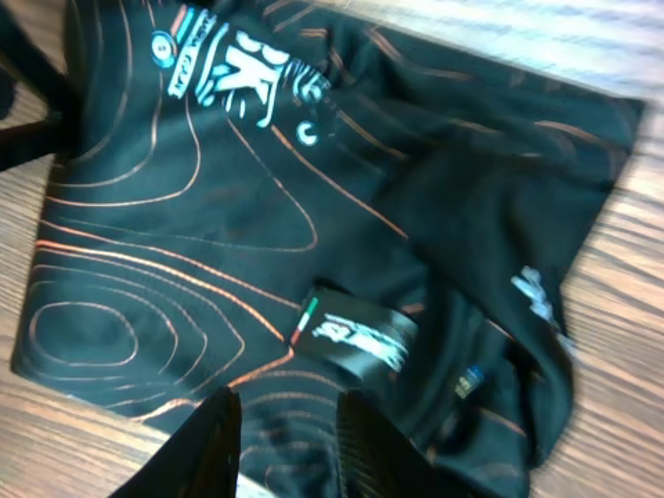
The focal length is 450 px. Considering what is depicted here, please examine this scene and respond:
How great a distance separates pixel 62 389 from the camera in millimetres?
214

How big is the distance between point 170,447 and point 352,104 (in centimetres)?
13.1

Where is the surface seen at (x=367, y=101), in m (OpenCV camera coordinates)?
(0.012, -0.052, 0.161)

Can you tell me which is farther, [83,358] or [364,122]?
[83,358]

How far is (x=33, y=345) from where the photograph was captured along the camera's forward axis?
20.3cm

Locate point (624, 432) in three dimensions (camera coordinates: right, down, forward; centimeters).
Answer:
(10.9, 6.9, 17.9)

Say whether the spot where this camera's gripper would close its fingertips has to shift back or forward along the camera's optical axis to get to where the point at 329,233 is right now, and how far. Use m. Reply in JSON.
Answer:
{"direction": "forward", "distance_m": 0.082}

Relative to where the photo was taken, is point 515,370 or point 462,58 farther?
point 515,370

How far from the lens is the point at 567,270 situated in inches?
6.59

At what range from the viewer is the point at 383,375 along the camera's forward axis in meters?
0.18

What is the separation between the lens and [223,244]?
18.6 centimetres

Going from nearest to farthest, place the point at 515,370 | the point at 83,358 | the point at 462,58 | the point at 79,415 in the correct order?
the point at 462,58 → the point at 515,370 → the point at 83,358 → the point at 79,415

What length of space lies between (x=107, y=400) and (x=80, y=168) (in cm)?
11.6

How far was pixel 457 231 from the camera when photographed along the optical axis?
0.538 feet

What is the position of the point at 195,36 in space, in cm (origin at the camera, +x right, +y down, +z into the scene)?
(-5.0, -7.8, 16.0)

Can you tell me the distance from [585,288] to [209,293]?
0.14m

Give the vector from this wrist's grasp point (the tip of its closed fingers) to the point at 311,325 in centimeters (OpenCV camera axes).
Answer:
(0.1, -0.3, 9.0)

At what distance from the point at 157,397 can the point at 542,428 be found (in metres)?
0.17

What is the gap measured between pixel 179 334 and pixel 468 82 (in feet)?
0.51

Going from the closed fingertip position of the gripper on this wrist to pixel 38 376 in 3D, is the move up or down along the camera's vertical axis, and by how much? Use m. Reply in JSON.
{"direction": "down", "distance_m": 0.030}

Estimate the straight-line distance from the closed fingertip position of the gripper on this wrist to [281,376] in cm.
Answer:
10.4

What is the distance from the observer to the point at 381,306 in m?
0.18

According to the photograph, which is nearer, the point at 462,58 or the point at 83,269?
the point at 462,58

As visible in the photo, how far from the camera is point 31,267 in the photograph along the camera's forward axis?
0.661 ft

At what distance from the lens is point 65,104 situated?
0.15m

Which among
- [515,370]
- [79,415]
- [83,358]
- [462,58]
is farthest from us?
[79,415]

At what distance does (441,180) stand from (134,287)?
13.8 cm
